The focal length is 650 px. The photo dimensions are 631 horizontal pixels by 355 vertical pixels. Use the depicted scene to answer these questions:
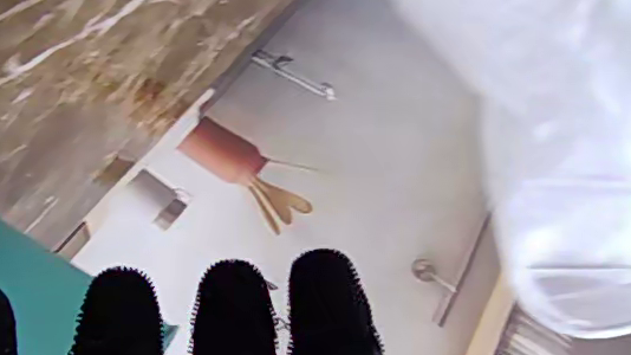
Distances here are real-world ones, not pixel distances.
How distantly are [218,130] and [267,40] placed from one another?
0.185m

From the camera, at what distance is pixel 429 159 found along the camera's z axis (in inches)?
36.99

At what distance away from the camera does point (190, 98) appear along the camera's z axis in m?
0.698

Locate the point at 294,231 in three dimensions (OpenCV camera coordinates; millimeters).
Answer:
(-27, 67, 794)

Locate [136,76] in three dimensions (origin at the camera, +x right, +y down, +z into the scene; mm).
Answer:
(-142, -78, 508)

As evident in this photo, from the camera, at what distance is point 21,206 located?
0.453 metres

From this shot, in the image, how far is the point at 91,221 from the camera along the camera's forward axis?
706 mm

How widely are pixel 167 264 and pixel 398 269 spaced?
0.289m

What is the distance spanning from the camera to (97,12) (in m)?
0.385

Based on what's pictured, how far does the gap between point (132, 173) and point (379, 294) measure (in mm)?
325

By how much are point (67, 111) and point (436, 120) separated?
2.169ft

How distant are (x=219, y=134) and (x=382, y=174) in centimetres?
22.7

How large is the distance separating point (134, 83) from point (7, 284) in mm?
237

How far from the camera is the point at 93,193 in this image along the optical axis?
58.7 centimetres

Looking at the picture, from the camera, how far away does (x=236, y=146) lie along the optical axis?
841 mm

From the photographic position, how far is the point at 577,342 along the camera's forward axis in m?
0.846

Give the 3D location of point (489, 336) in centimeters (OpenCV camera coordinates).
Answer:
(21.2, 19.7, 80.2)

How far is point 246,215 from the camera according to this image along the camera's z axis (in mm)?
785
